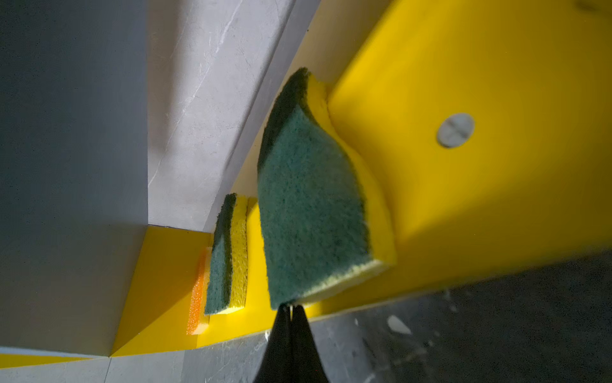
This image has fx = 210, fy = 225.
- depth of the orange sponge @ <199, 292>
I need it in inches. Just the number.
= 13.3
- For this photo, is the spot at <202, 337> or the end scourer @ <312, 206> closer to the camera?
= end scourer @ <312, 206>
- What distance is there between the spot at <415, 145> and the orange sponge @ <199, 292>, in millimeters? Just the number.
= 362
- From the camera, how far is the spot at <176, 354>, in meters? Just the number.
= 0.653
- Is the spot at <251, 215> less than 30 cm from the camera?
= yes
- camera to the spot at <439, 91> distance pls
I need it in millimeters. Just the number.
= 69
